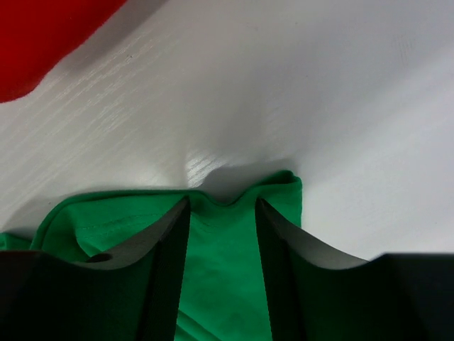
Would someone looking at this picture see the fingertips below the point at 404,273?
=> No.
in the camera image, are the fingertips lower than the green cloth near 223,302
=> No.
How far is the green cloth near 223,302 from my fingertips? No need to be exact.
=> 9 centimetres.
